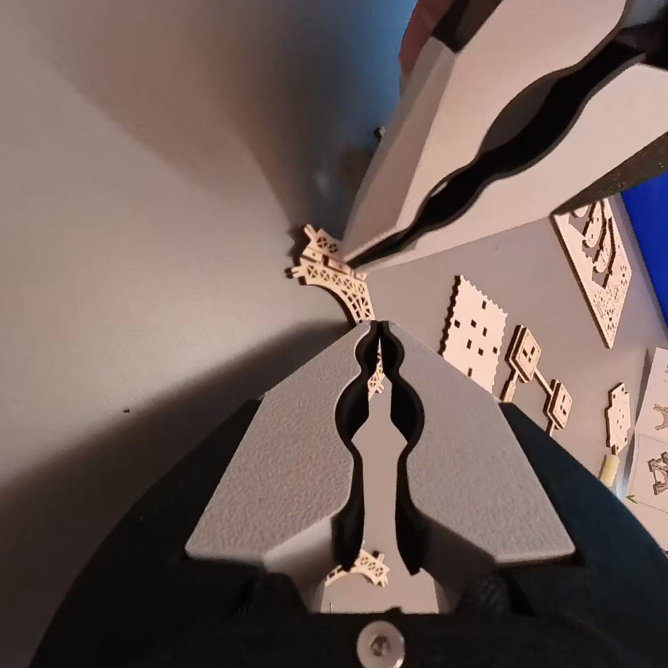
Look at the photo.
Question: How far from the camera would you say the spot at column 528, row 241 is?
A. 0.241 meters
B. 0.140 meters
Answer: A

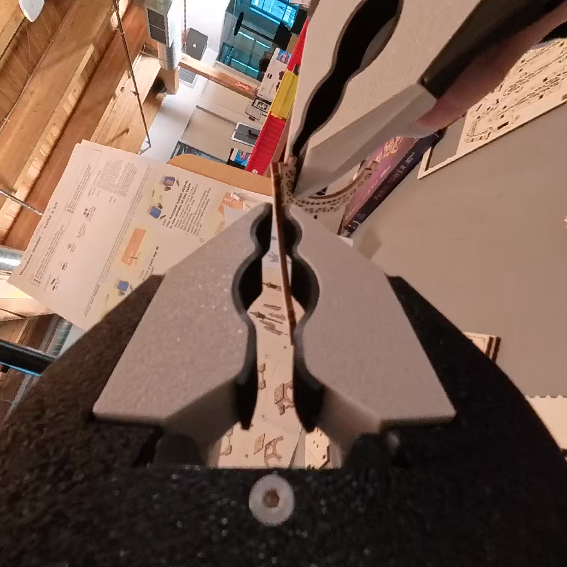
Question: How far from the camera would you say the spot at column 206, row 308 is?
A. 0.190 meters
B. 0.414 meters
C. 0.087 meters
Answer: C

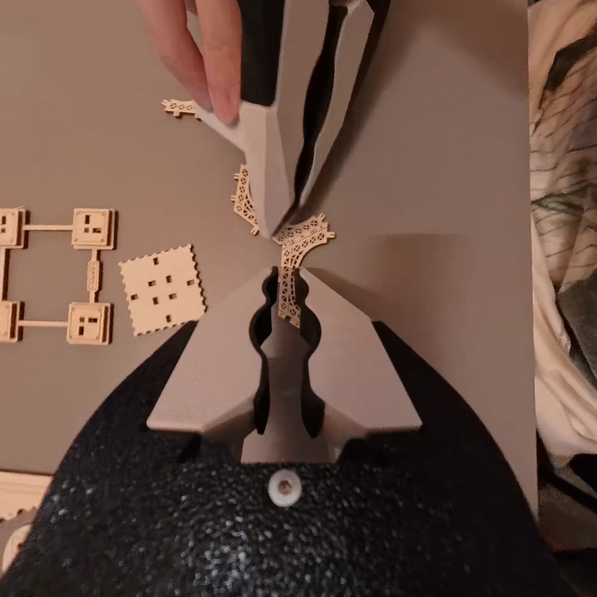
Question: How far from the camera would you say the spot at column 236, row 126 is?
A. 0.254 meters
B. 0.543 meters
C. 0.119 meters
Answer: C

